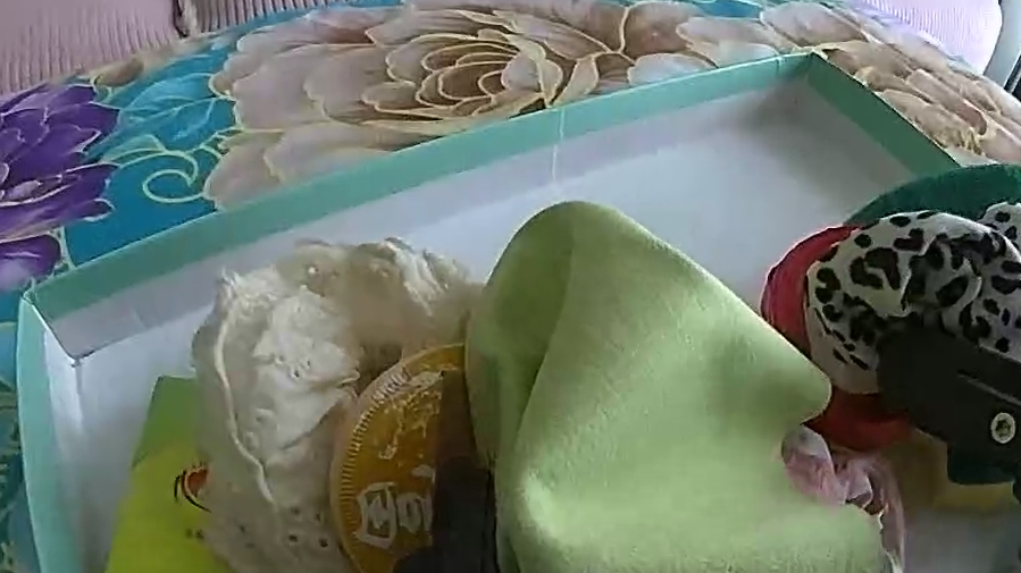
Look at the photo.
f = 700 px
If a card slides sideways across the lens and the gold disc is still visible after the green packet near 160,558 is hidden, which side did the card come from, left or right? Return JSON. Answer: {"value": "left"}
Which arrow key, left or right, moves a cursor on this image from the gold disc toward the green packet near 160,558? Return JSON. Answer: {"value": "left"}
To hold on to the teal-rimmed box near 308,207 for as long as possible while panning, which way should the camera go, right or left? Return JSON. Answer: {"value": "left"}
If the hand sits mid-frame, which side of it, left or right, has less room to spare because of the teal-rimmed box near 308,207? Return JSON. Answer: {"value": "left"}
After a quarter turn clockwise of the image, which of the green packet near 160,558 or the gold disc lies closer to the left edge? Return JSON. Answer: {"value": "the green packet"}
